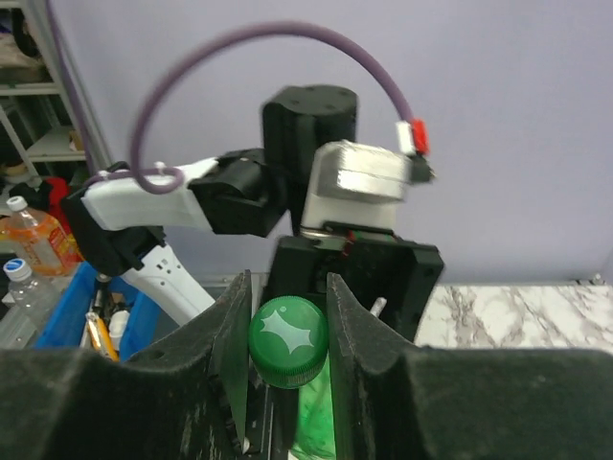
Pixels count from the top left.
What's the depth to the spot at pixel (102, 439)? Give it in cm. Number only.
4.3
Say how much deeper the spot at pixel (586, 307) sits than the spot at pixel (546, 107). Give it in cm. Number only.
16.5
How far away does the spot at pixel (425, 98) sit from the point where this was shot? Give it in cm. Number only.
61.1
